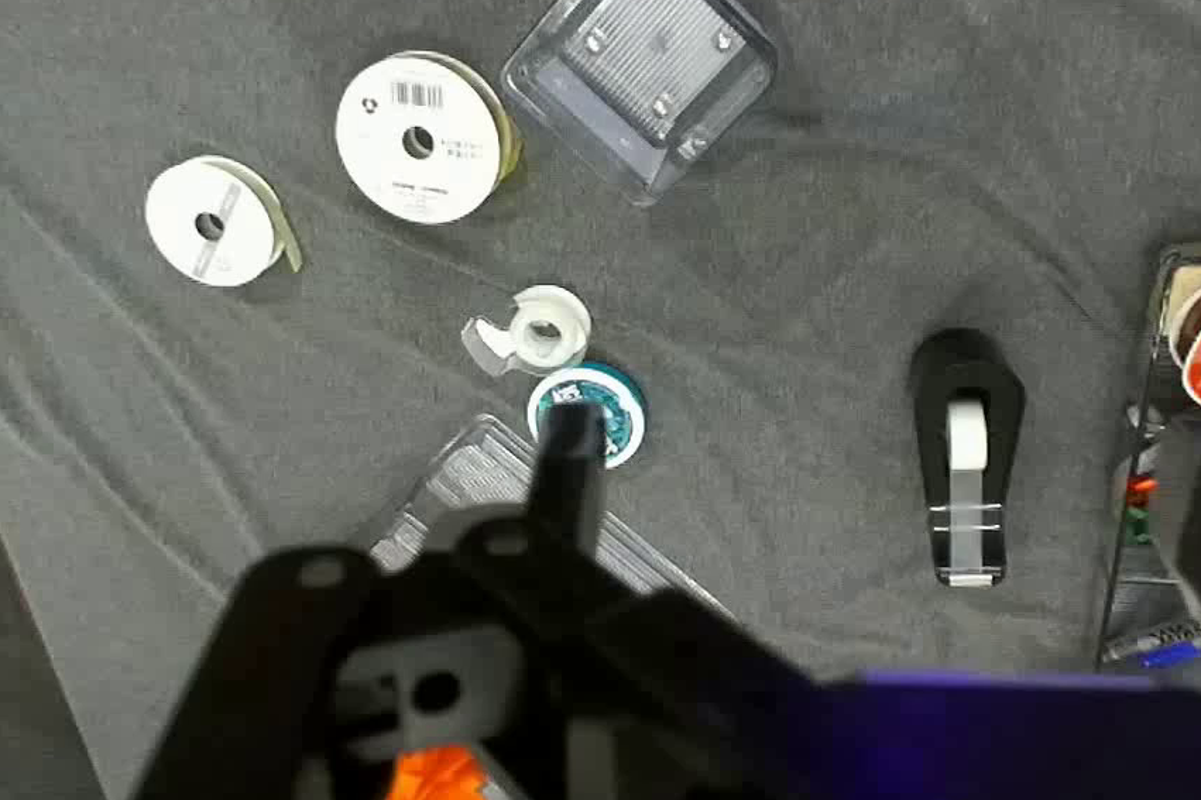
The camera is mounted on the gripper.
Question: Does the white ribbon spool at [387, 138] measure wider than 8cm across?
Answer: yes

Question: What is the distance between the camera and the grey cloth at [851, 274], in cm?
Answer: 64.7

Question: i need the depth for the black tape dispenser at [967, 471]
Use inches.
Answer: 24.1

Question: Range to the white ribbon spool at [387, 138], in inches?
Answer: 24.8

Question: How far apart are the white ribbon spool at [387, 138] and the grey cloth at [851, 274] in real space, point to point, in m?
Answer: 0.297

